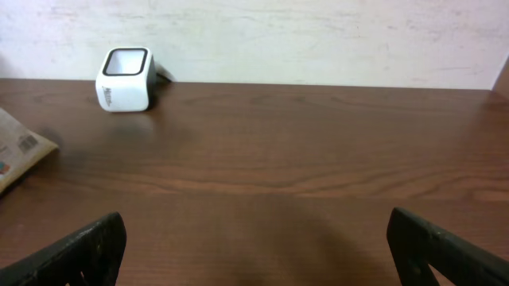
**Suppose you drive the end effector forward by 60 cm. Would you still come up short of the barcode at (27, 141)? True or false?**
false

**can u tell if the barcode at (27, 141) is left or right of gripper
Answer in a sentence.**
With the gripper as reference, the barcode at (27, 141) sits to the left.

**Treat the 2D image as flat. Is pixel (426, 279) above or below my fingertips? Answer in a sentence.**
Pixel (426, 279) appears below the fingertips in the 2D image.

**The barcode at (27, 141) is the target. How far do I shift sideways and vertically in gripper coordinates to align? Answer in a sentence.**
In the gripper's own frame, pointing the fingers straight at the barcode at (27, 141) calls for a shift of 30.0 cm to the left and 7.0 cm down.

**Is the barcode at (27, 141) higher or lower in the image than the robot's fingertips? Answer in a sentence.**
In the image, the barcode at (27, 141) appears higher than the robot's fingertips.

